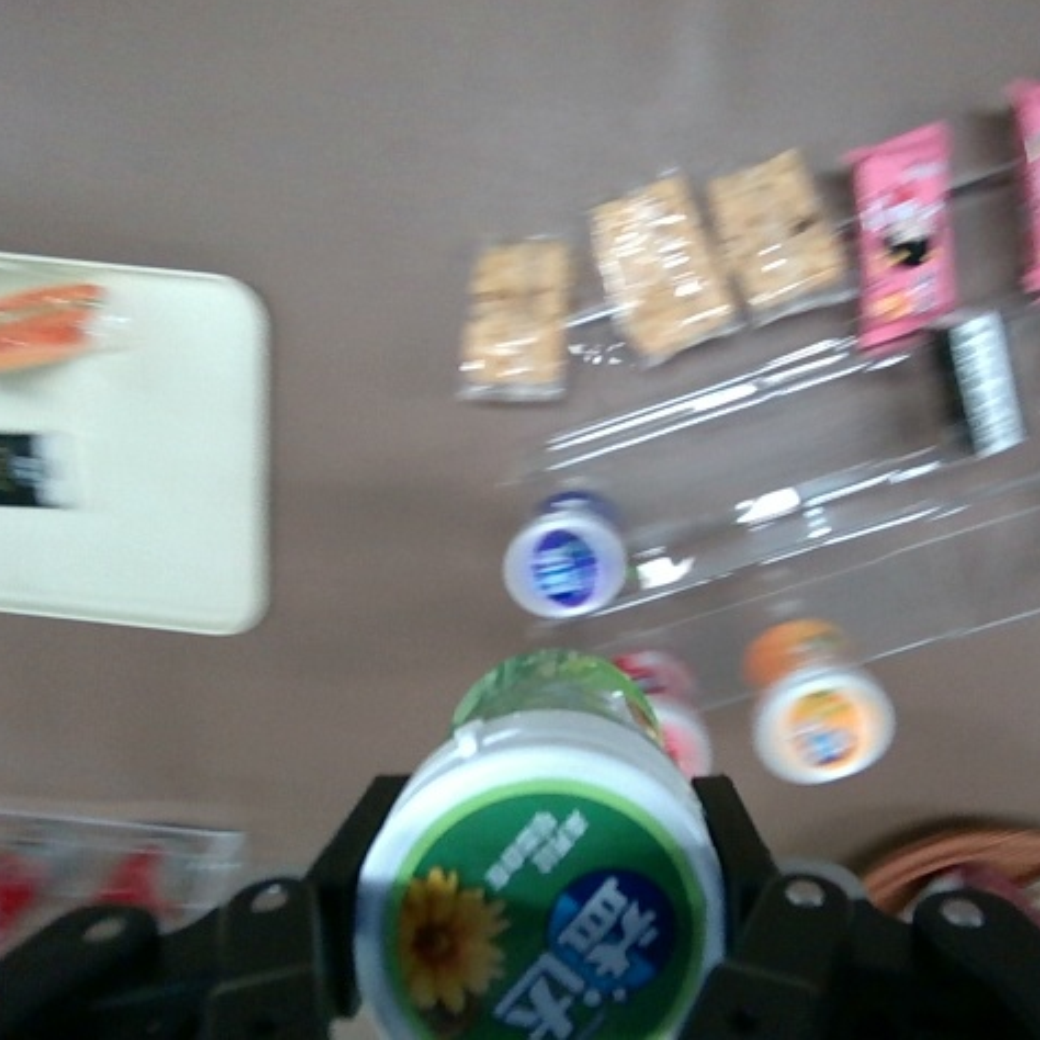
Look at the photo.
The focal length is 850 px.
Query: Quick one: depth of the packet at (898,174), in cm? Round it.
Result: 50cm or so.
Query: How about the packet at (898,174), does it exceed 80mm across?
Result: No
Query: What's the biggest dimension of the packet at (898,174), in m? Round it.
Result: 0.12m end to end.
